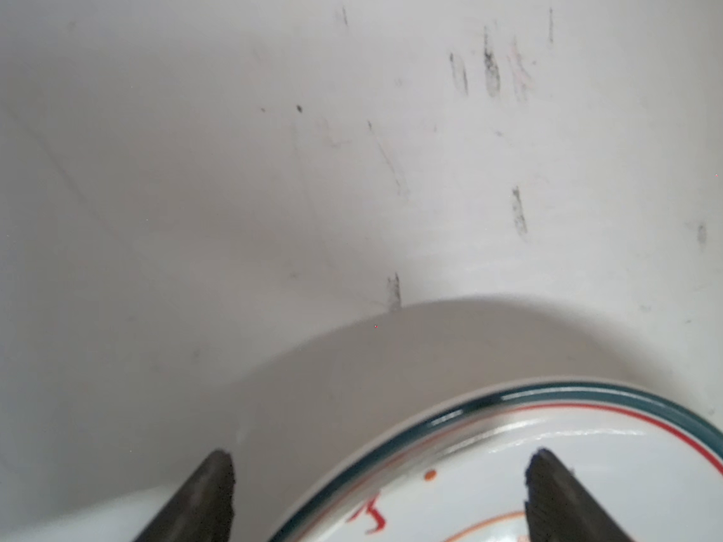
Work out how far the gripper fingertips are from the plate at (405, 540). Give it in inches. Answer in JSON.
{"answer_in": 1.0}

